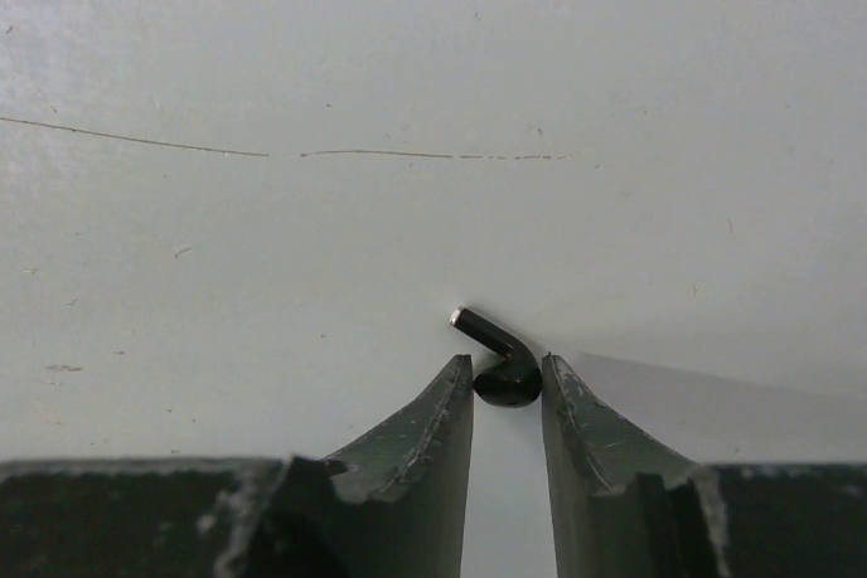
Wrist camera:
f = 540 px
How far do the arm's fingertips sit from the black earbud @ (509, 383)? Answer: 0.005 m
